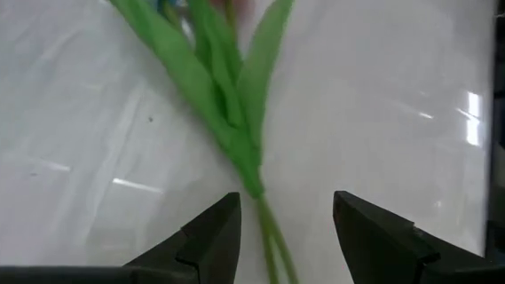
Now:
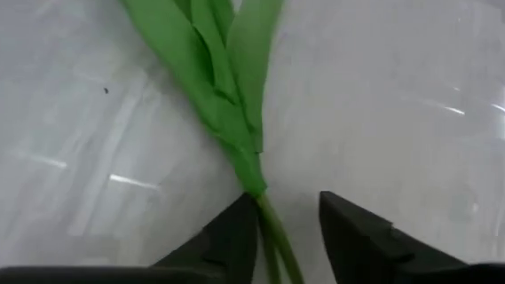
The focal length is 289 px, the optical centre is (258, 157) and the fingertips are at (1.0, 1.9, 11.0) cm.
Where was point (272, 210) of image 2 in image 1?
[271, 211]
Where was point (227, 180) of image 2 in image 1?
[230, 187]
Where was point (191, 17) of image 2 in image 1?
[211, 71]
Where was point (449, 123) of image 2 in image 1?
[419, 128]
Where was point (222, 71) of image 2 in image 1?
[234, 109]
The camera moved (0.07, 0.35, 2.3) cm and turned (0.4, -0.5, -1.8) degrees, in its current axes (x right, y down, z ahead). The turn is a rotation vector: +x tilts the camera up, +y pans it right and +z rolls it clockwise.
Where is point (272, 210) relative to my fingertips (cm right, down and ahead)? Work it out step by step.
Same point in image 1: (271, 211)
Lens distortion: small
With the camera's turn undone = (271, 211) rotated by (-0.4, 0.5, 1.8) degrees = (272, 214)
Disparity in y = 214 - 210 = 4 px, too small to triangulate
Depth by eye ~ 10.1 cm
Right of the camera = (x - centre x) * depth / focal length = (272 - 258) * 10.1 / 289 = 0.5 cm
Down from the camera = (y - centre y) * depth / focal length = (210 - 157) * 10.1 / 289 = 1.9 cm
From the fingertips = (right, down, depth) - fingertips = (0.5, 1.9, 10.1) - (1.0, 1.9, 11.0) = (-0.5, 0.0, -0.9) cm
Would closing now pinch that exact spot? yes
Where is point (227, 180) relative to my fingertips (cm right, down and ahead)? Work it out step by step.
Same point in image 1: (230, 187)
Lens distortion: small
With the camera's turn undone = (230, 187) rotated by (-0.4, 0.5, 1.8) degrees = (232, 188)
Disparity in y = 188 - 180 = 8 px, too small to triangulate
Depth by eye ~ 10.1 cm
Right of the camera = (x - centre x) * depth / focal length = (227 - 258) * 10.1 / 289 = -1.1 cm
Down from the camera = (y - centre y) * depth / focal length = (180 - 157) * 10.1 / 289 = 0.8 cm
From the fingertips = (right, down, depth) - fingertips = (-1.1, 0.8, 10.1) - (1.0, 1.9, 11.0) = (-2.1, -1.1, -0.9) cm
Would closing now pinch that exact spot? maybe
